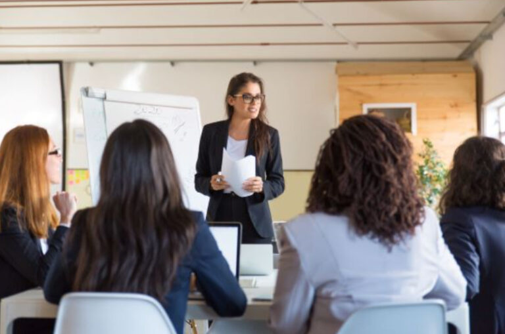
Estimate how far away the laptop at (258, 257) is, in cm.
246.7
